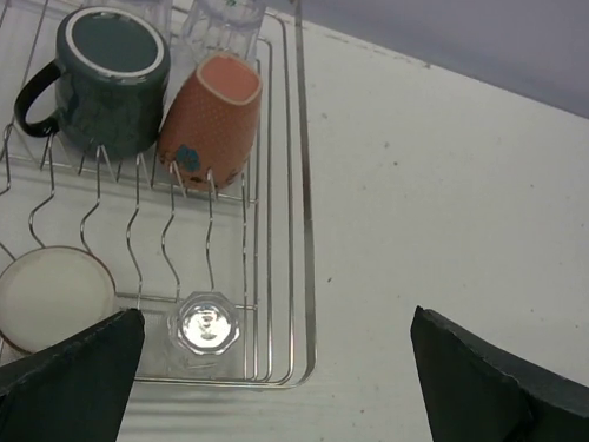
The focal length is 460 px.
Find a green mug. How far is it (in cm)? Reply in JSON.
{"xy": [108, 77], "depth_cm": 33.2}
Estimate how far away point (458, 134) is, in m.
0.661
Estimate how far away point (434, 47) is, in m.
0.709
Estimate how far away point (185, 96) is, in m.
0.357
